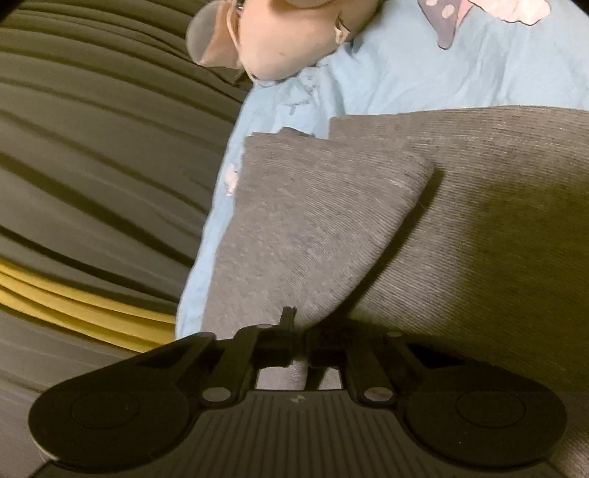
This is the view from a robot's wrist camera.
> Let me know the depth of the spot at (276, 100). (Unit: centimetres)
33.6 centimetres.
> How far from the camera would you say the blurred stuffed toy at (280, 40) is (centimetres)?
23.8 centimetres.
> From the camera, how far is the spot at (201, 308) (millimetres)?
360 millimetres.
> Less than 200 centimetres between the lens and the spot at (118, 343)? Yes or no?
Yes.
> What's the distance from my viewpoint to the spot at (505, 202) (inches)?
3.3 inches.
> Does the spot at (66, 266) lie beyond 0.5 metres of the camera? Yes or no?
Yes.
